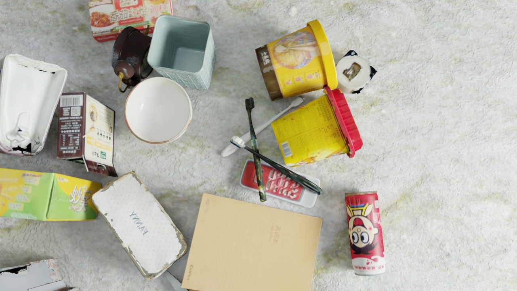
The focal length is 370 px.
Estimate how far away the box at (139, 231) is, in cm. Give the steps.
Edges: (111, 181), (170, 266)
Real size: about 17.1 cm
Size in the image = sqrt((170 - 111)^2 + (266 - 181)^2) = 103 px
Distance from the camera = focal length * real size / size in the image = 370 * 17.1 / 103 = 61.4 cm
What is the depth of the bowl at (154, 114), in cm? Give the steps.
Edges: (124, 110), (192, 110)
Real size: about 11.9 cm
Size in the image = 192 - 124 = 68 px
Distance from the camera = focal length * real size / size in the image = 370 * 11.9 / 68 = 64.8 cm
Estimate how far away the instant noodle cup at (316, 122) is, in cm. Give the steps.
Edges: (278, 144), (352, 116)
Real size: about 13.2 cm
Size in the image = sqrt((352 - 278)^2 + (144 - 116)^2) = 79 px
Distance from the camera = focal length * real size / size in the image = 370 * 13.2 / 79 = 61.8 cm
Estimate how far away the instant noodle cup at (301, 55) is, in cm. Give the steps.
Edges: (262, 76), (332, 52)
Real size: about 12.6 cm
Size in the image = sqrt((332 - 262)^2 + (76 - 52)^2) = 74 px
Distance from the camera = focal length * real size / size in the image = 370 * 12.6 / 74 = 63.0 cm
